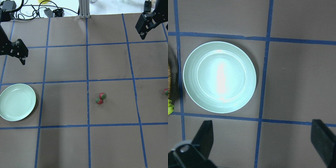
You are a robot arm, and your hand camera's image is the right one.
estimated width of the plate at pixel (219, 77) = 7.7 inches
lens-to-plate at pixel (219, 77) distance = 17.8 inches
